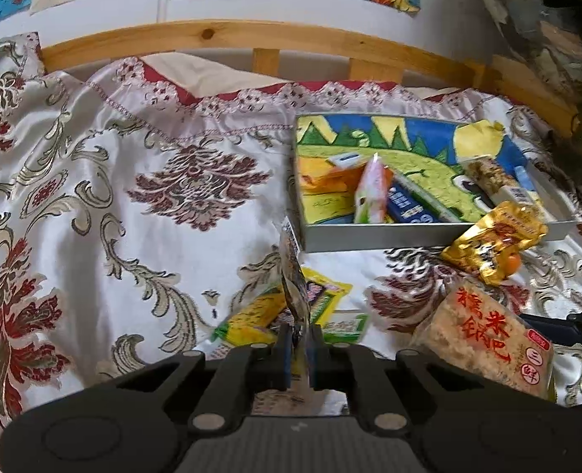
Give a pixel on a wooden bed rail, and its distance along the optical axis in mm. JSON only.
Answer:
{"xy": [256, 34], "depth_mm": 456}

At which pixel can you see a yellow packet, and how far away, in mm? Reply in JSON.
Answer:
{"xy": [252, 326], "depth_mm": 184}

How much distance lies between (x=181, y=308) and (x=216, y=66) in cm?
42.0

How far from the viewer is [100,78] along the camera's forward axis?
0.320 metres

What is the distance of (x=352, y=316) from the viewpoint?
223mm

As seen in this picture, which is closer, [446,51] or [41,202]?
[41,202]

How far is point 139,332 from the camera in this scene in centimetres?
18.7

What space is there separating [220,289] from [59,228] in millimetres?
145

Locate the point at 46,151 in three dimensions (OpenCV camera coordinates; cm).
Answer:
(-29.5, -10.8, 27.6)

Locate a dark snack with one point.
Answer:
(296, 293)

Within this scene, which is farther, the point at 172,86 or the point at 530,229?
the point at 172,86

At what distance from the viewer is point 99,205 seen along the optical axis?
0.832 ft

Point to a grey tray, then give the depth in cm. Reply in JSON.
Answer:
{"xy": [381, 239], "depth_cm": 27.6}

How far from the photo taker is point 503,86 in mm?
545

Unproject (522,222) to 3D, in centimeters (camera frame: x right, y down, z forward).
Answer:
(22.6, -1.8, 24.1)

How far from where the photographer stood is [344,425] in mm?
56

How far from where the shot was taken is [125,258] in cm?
24.1

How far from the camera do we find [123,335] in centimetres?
18.2

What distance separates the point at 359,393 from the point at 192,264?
0.204 metres

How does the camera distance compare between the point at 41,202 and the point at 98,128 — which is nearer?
the point at 41,202

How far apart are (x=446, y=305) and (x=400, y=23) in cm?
64.9
